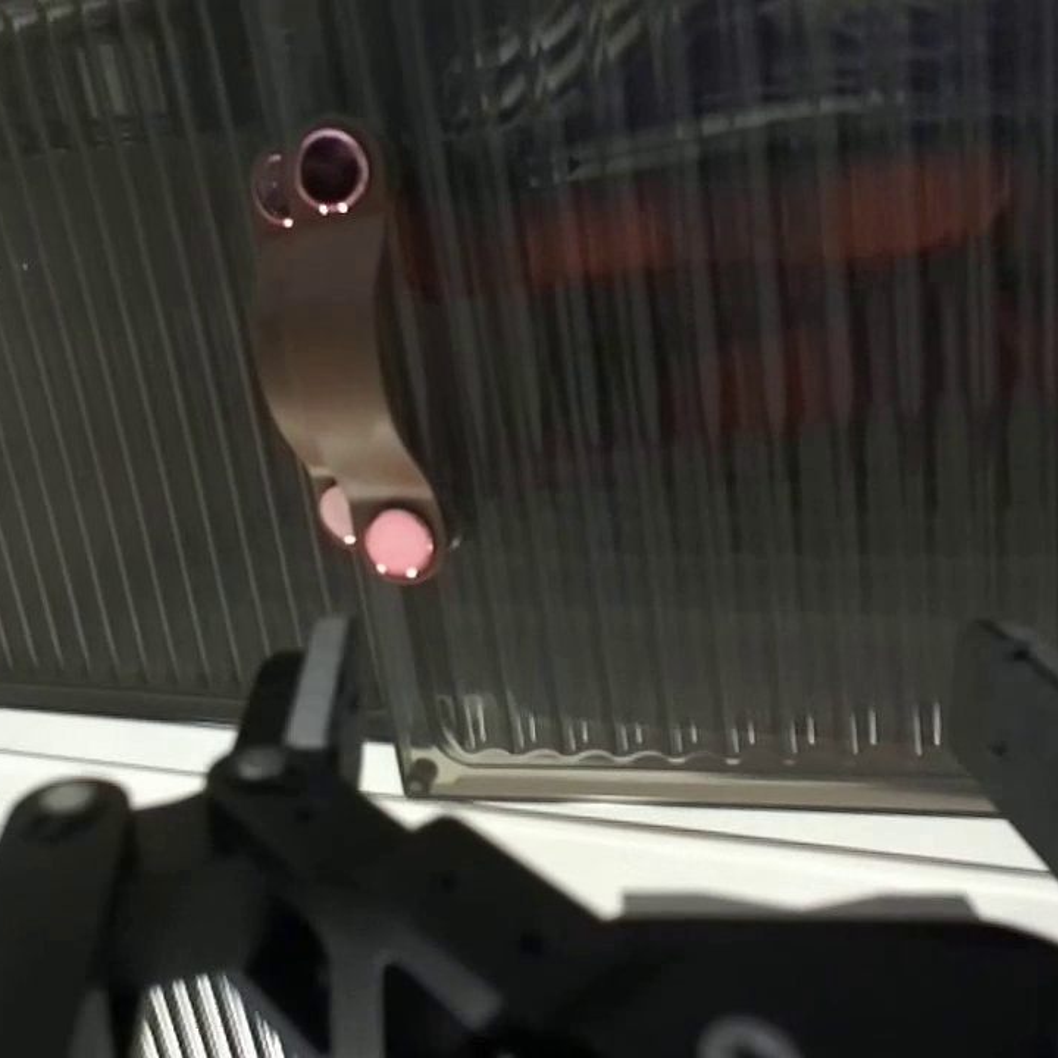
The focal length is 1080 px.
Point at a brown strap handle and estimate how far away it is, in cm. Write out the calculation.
Location: (324, 351)
Edge pixels: (298, 134), (369, 568)
Apparent span = √((369 − 298)² + (568 − 134)²) = 440 px
Physical span ≈ 10.1 cm
Distance = focal length × physical span / apparent span = 1080 × 10.1 / 440 = 24.8 cm
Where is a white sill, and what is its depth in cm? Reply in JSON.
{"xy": [97, 741], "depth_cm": 33.4}
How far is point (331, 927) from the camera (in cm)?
9.7
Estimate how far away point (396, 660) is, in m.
0.29
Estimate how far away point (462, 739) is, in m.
0.30
